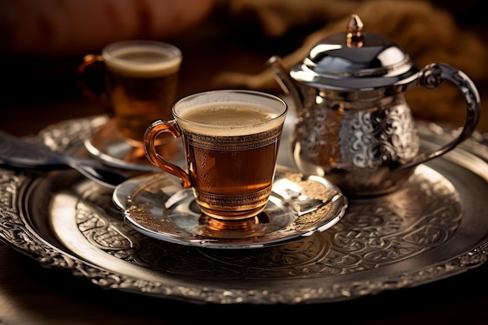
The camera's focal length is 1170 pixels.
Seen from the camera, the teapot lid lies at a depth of 65.4 centimetres.
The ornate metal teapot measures 11.0 centimetres across.
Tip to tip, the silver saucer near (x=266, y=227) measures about 11.9 centimetres.
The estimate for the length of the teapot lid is 6.8 centimetres.
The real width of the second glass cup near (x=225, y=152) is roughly 6.8 centimetres.
